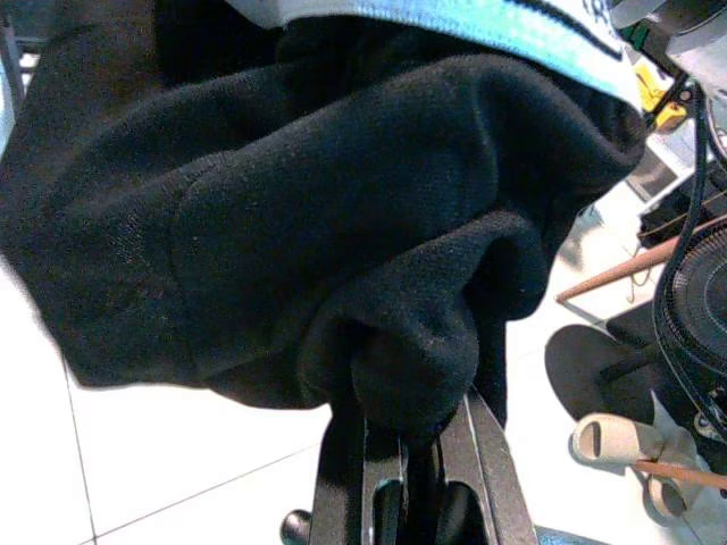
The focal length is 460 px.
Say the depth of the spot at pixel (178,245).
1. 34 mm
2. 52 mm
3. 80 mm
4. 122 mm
3

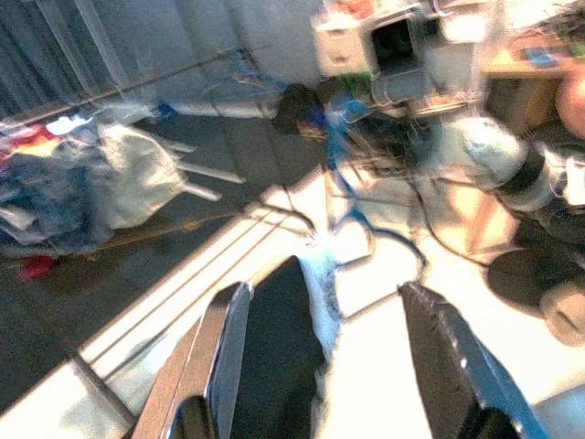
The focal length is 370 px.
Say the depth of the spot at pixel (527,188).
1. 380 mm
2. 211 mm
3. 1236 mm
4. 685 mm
1

